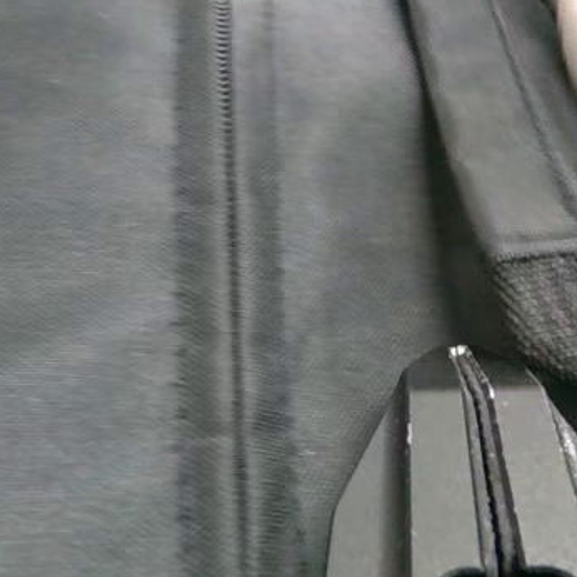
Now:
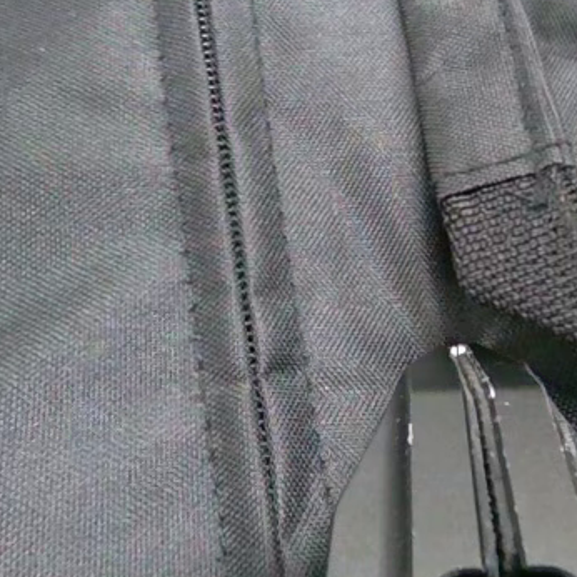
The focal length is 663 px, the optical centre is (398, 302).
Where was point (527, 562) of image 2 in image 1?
on the gripper
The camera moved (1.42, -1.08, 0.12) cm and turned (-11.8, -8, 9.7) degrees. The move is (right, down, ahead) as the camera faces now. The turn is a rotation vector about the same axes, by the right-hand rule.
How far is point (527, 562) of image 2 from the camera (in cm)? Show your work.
In image 1: it moves with the camera, so can't triangulate
Depth ≈ 5.9 cm
